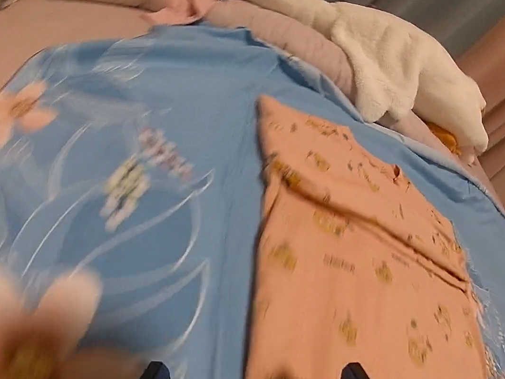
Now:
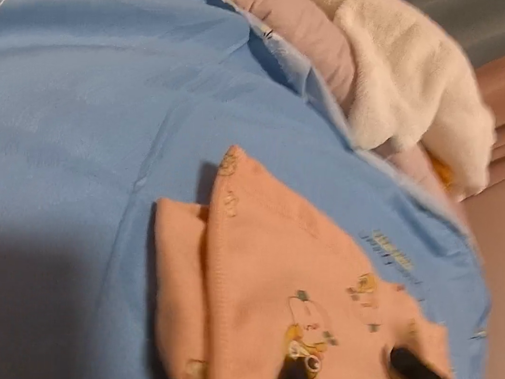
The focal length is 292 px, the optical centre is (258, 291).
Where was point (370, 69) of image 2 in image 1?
[362, 67]
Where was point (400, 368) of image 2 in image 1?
moved
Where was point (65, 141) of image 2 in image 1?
[210, 108]
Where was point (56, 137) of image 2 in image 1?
[205, 106]
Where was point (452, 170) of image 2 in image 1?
[452, 133]
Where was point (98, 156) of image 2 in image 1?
[226, 115]
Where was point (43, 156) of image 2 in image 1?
[203, 112]
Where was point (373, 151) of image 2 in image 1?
[377, 123]
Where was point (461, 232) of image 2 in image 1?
[476, 183]
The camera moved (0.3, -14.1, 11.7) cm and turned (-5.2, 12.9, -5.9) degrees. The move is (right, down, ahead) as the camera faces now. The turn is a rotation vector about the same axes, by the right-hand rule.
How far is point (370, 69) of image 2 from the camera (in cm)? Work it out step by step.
Same point in image 1: (362, 67)
Lens distortion: too large to triangulate
Depth ≈ 25.4 cm
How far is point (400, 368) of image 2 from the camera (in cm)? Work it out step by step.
Same point in image 1: it moved, so can't triangulate
Depth ≈ 18.4 cm
